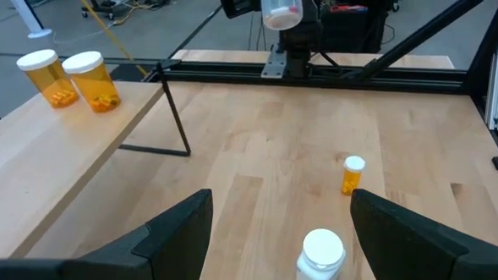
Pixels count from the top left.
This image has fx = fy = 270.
Because of the orange pill bottle seen at x=83, y=66, which side of the frame is the risky lane, right or left?
[a] right
[b] left
[b] left
Were the orange pill bottle seen at x=83, y=66 exchanged with an item placed at the very middle of the picture, in which direction, right or left, would the orange pill bottle seen at x=83, y=66 be carried?
[a] right
[b] left
[a] right
If the left half of the photo were blacked out, could you still see the white cap seen at x=40, y=58?
[a] yes
[b] no
[b] no
